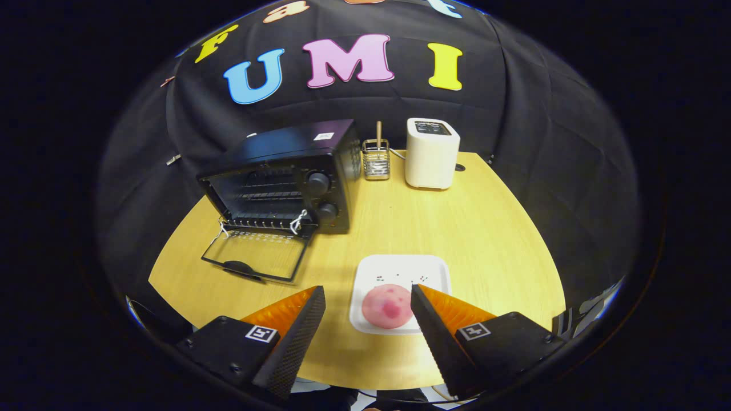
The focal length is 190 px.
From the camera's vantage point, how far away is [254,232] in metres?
0.380

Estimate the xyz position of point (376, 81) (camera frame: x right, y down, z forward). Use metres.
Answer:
(0.022, -0.621, 0.588)

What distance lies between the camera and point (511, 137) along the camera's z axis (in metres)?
0.677

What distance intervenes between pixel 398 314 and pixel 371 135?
0.791 metres

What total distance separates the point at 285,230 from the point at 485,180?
56.1 cm

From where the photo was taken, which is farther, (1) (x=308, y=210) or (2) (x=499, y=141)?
(2) (x=499, y=141)

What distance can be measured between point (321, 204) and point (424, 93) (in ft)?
2.387

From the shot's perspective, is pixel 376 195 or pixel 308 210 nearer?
pixel 308 210

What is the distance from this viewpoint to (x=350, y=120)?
37.9 cm

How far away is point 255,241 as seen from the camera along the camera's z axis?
365 mm

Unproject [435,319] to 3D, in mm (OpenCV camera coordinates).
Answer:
(37, 70, 87)

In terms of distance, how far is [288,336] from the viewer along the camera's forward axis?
68 millimetres

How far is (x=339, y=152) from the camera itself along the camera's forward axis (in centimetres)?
27.0

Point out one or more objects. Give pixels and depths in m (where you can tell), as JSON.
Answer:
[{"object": "cream-coloured toaster", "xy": [432, 153], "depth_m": 0.399}, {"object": "white square plate", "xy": [400, 274], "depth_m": 0.291}, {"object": "small wire basket", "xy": [376, 161]}, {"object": "pale wooden table", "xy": [485, 240], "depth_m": 0.324}, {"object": "black toaster oven", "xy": [285, 177]}]

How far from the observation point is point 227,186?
35.7 cm

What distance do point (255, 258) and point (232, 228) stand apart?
122 millimetres

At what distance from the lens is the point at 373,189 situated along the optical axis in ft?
1.586
